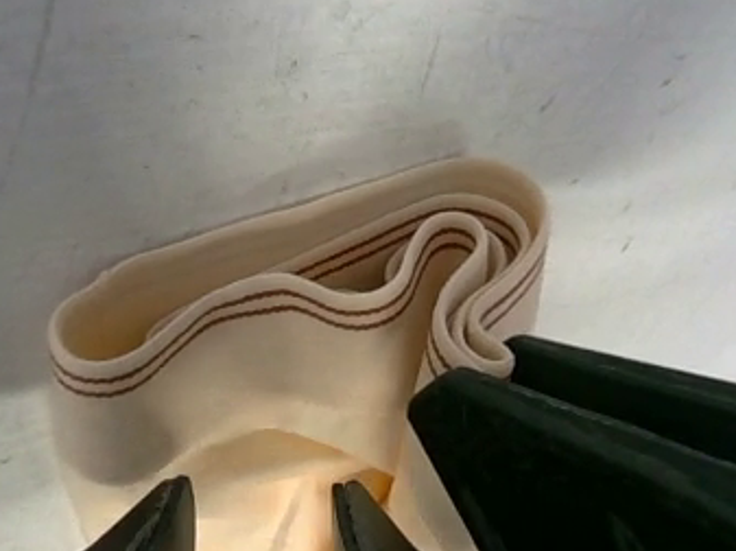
Prompt: Robot, how far forward along the gripper's pointing direction is the cloth at (247,357) from your fingertips? Give it in centimetres.
Response: 1.4

Prompt: What's the left-right separation from the fingertips to the cloth at (247,357)? Give it in centimetres. Positive means right.
Response: -0.3

